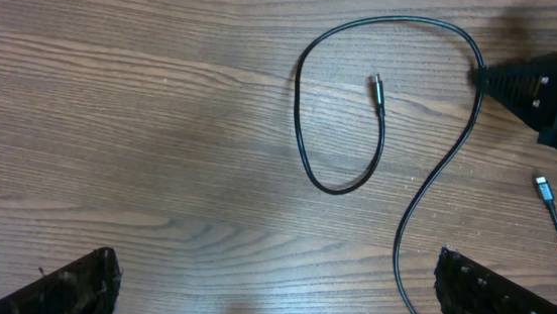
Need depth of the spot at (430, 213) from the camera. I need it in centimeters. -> 34.9 cm
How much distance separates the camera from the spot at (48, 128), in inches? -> 12.9 in
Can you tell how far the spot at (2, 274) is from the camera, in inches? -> 13.6 in
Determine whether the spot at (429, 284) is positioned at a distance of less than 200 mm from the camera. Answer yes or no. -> no
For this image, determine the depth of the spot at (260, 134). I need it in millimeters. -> 334 mm
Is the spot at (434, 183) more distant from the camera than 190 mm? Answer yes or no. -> yes
